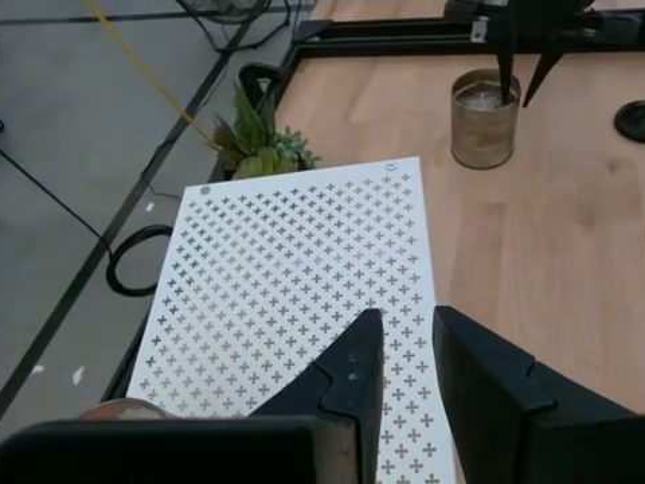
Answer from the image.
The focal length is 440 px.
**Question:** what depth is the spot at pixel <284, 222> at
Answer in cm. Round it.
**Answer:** The depth is 37 cm.

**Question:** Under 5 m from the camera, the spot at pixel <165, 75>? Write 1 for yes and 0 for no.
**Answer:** 1

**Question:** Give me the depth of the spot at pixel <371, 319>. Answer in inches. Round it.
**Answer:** Roughly 4 in from the viewpoint.

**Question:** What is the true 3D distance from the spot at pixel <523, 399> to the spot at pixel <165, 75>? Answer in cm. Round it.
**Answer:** Straight line: 275 cm.

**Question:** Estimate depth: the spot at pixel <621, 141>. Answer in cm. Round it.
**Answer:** I'd estimate 49 cm.

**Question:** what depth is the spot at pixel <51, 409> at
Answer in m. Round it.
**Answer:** 1.50 m from the camera.

